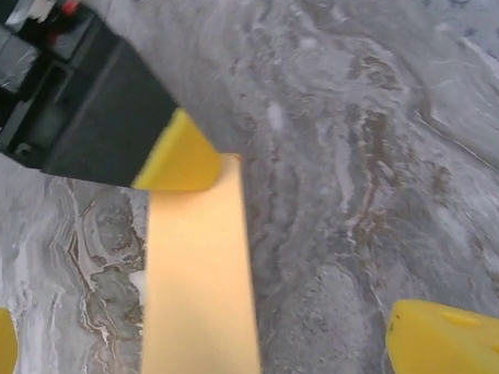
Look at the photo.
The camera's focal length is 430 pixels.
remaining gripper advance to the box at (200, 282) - 5.9 cm
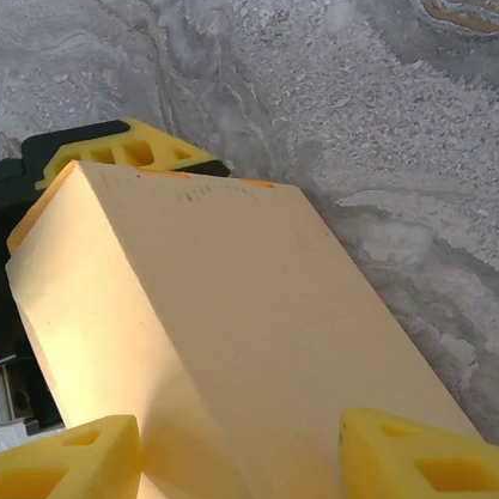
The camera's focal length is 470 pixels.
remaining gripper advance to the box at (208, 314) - 1.9 cm
